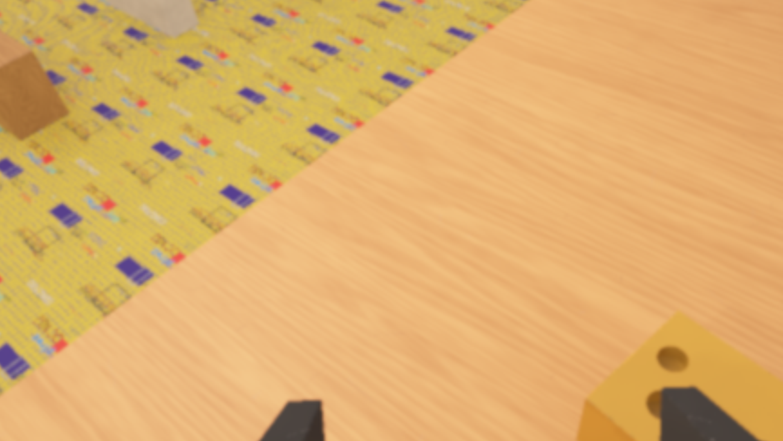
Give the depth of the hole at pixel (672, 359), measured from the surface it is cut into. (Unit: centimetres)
0.7 centimetres
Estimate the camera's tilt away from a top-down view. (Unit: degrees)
45°
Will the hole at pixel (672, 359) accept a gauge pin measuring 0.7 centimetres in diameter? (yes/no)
Yes
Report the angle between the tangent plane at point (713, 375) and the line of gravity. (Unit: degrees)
90°
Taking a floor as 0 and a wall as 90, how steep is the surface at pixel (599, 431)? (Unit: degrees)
90°
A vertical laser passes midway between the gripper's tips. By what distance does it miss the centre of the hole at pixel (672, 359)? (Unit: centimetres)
10.3 centimetres
